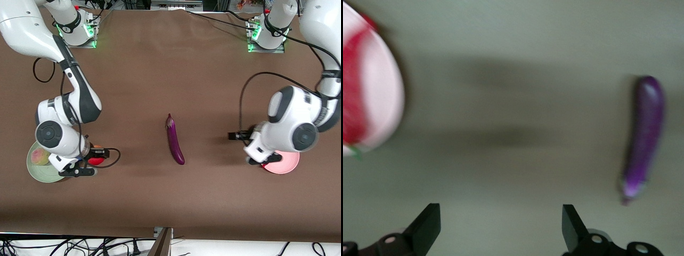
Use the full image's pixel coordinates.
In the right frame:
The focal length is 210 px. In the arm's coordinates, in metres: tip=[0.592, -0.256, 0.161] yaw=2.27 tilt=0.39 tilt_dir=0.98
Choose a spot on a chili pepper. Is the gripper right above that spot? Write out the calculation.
Chili pepper: pixel (352, 107)
Spot straight below the gripper: (495, 122)
Gap right in the picture ≈ -0.180 m
Gap up in the picture ≈ 0.043 m
Picture right, in the arm's axes = (cos(yaw), sin(yaw)) = (cos(2.27), sin(2.27)) = (-0.644, 0.765)
Picture up, in the arm's axes = (-sin(yaw), cos(yaw)) = (-0.765, -0.644)
Move = gap right * picture right + gap up * picture up = -0.180 * (-0.644, 0.765) + 0.043 * (-0.765, -0.644) = (0.083, -0.165) m
New position = tip + move = (0.592, -0.256) + (0.083, -0.165) = (0.675, -0.421) m
Distance to move = sqrt(0.083^2 + (-0.165)^2) = 0.185 m
Lined up (within 0.02 m)? 0.185 >= 0.02, so no
